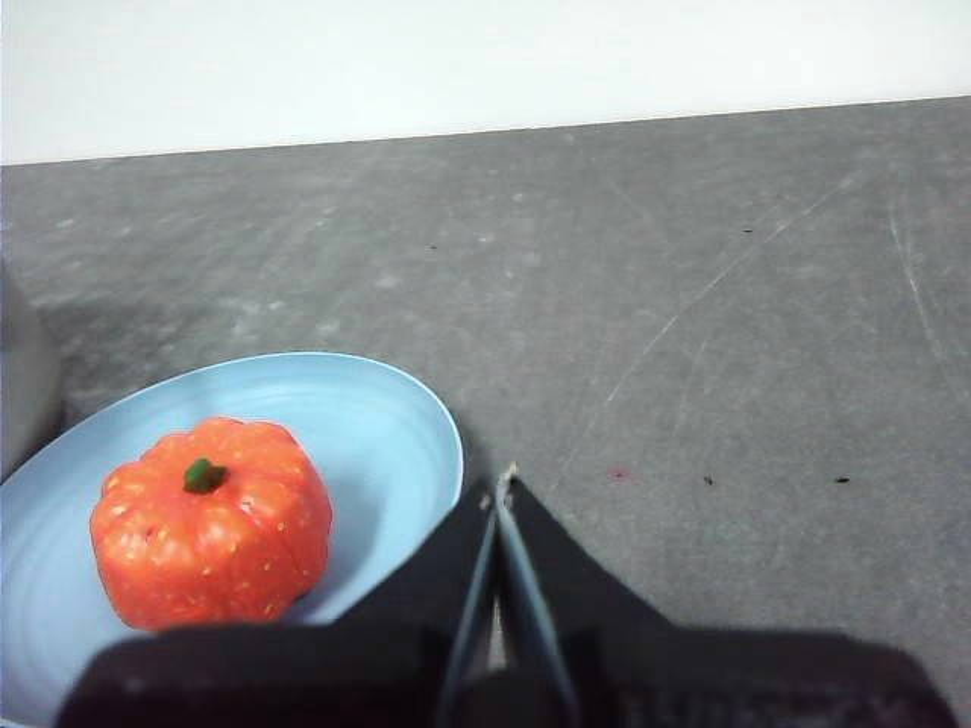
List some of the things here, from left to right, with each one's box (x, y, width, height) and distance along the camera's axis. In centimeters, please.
- light blue plate: [0, 353, 463, 372], 31.7 cm
- orange toy pumpkin: [90, 417, 242, 212], 22.4 cm

